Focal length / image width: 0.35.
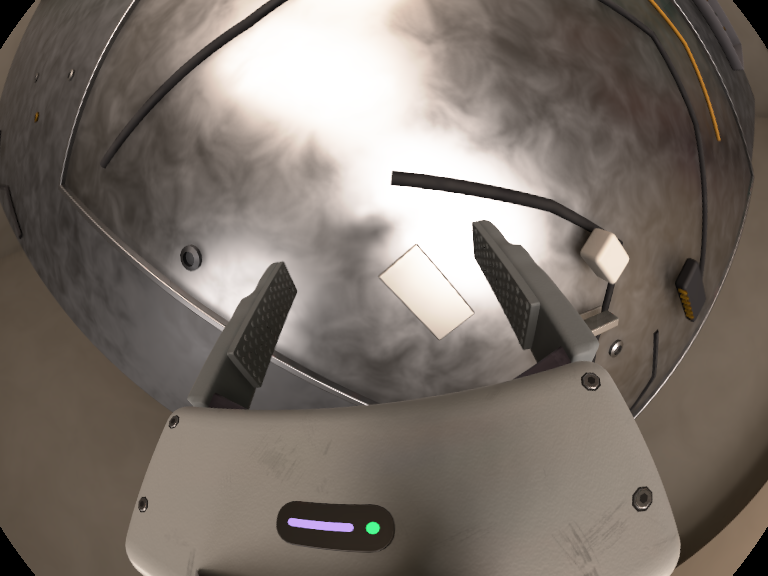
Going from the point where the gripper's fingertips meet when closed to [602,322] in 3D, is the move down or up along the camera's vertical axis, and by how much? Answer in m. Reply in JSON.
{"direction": "down", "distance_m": 0.058}

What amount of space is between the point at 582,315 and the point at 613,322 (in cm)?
4.5

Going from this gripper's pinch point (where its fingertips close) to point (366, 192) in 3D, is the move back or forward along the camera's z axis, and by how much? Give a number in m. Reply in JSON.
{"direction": "forward", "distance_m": 0.093}

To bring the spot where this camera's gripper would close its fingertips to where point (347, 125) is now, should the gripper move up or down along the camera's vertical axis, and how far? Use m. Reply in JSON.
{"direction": "up", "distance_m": 0.131}

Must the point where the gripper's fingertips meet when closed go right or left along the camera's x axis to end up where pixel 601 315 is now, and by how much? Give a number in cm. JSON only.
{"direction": "right", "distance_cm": 27.6}

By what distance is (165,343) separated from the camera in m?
0.321

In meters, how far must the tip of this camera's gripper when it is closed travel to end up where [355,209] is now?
0.115

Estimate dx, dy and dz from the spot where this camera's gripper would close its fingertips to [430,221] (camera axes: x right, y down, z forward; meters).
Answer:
(0.047, -0.046, 0.103)

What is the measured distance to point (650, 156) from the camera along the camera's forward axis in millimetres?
208

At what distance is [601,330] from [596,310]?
4.3 cm

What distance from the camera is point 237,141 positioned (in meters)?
0.215

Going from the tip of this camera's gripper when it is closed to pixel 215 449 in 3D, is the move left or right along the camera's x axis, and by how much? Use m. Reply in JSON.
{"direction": "left", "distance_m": 0.032}

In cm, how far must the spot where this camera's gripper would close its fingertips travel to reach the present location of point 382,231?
11.2

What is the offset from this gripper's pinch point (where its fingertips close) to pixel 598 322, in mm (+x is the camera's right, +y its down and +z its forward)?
(263, 58, 111)

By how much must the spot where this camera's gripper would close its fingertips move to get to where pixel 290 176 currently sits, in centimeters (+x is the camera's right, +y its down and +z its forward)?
(-8.4, -8.8, 8.5)

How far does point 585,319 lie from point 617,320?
0.148 ft

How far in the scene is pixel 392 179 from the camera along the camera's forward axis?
8.98 inches

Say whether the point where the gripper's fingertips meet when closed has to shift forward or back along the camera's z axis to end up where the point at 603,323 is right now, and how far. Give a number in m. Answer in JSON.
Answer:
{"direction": "forward", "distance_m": 0.106}

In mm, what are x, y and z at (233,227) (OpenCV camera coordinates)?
(-154, -62, 246)

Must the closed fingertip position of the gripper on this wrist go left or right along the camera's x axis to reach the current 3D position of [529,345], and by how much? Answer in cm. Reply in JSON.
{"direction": "right", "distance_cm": 5.5}
